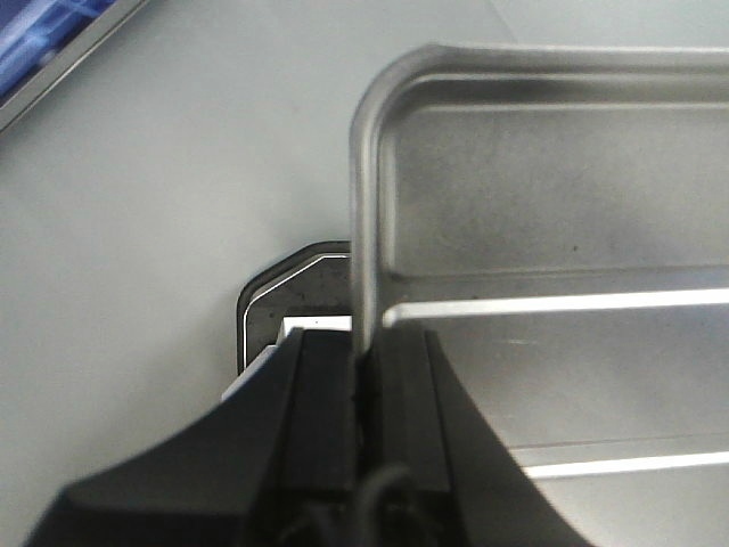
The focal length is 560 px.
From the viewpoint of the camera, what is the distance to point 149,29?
0.93m

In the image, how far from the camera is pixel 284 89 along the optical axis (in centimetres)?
94.6

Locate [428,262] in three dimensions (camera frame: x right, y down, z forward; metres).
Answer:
(0.020, 0.004, 0.142)

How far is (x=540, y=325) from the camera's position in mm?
149

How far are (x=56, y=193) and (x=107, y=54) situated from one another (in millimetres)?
250

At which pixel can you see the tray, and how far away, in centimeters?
(547, 218), 13.7 centimeters

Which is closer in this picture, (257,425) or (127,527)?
(127,527)

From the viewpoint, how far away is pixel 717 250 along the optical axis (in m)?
0.15

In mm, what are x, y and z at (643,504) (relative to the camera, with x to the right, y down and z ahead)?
(96, 85, 185)

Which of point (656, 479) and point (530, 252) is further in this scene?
point (656, 479)

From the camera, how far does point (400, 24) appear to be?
0.96 meters

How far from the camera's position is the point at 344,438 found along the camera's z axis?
3.52 inches

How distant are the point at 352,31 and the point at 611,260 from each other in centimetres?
89.0

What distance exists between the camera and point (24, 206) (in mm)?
971

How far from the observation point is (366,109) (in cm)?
13.5

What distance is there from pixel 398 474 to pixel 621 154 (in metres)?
0.11

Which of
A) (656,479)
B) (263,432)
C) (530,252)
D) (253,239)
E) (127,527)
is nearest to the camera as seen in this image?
(127,527)

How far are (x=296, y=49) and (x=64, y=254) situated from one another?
1.756 ft
